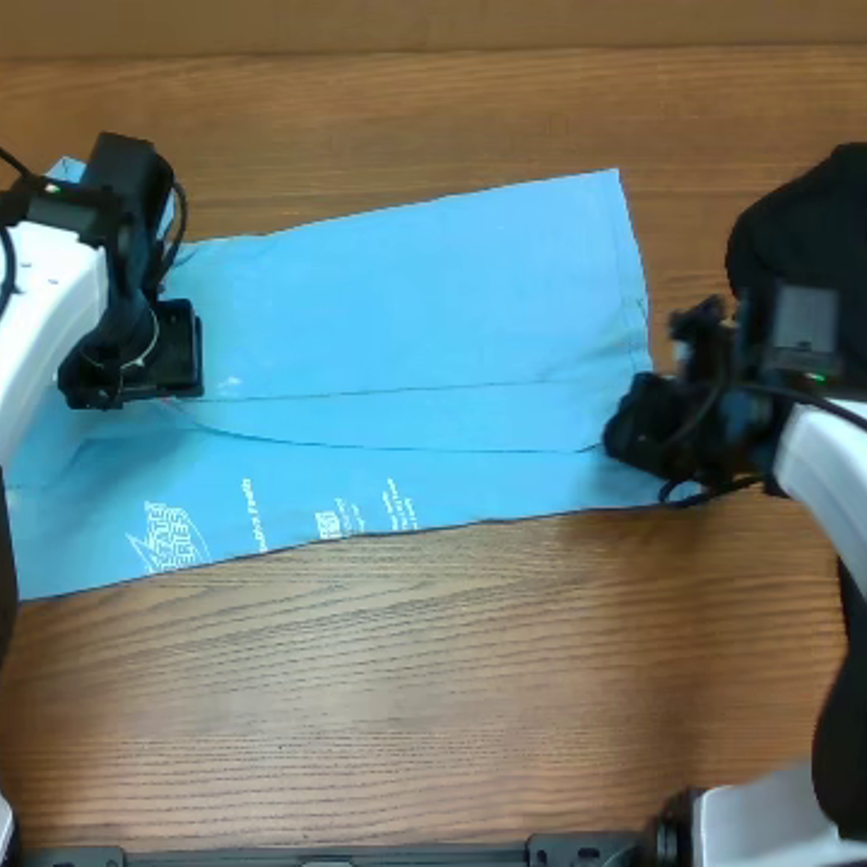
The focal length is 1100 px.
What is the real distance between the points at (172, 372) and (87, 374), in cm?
6.2
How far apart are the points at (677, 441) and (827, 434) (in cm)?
19.3
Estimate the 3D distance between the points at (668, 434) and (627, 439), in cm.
2.9
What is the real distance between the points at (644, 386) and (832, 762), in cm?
36.7
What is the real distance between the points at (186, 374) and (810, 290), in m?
0.419
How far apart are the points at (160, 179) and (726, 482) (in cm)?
47.7
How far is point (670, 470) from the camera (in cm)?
81.8
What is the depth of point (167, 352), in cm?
79.5
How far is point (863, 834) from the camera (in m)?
0.463
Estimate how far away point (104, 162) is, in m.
0.711
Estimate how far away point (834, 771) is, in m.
0.490
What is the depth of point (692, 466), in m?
0.790
